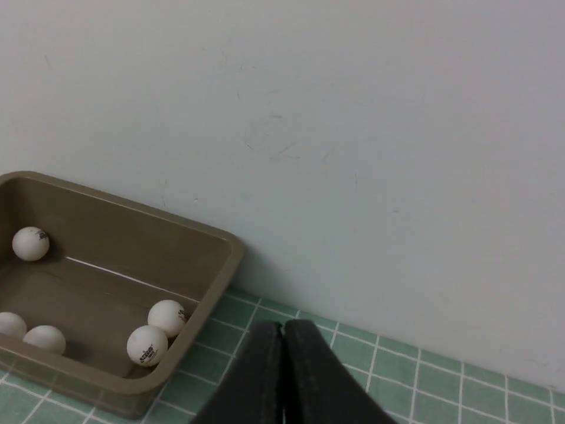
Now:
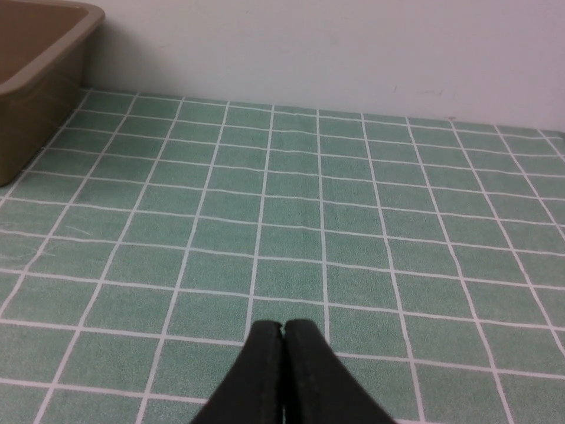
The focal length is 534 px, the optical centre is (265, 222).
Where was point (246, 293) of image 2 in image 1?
out of view
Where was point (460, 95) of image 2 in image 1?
out of view
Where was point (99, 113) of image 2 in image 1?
[223, 324]
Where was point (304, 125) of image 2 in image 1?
[403, 372]
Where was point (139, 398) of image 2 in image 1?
out of view
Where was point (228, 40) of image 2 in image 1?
[347, 280]
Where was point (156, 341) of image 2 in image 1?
out of view
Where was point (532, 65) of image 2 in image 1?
out of view
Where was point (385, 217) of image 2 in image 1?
out of view
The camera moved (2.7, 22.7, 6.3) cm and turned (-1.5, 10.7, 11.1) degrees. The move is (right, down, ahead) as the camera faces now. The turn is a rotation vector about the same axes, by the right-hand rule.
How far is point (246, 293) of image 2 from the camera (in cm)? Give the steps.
In image 1: out of view, so can't triangulate
Estimated depth ≈ 34.3 cm
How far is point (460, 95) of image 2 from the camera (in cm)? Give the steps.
In image 1: out of view, so can't triangulate
Estimated depth ≈ 57.2 cm
